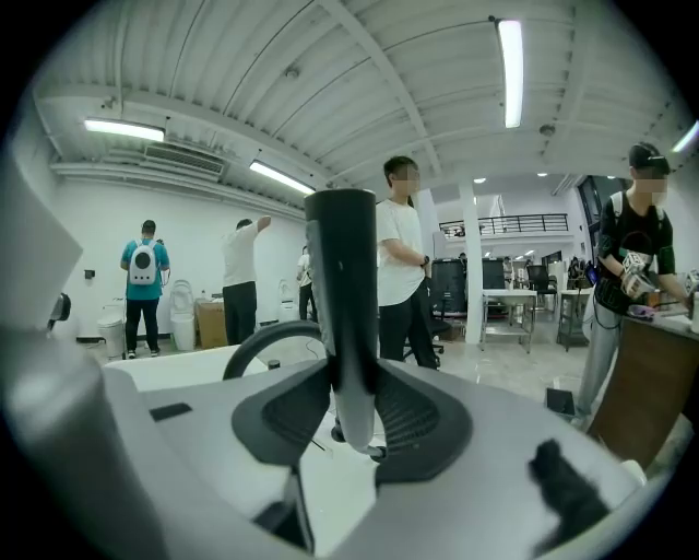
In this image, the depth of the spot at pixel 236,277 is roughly 1.61 m.
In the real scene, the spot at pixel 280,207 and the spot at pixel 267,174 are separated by 1.14 m, point to point.
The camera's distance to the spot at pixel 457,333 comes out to 2.31 m.
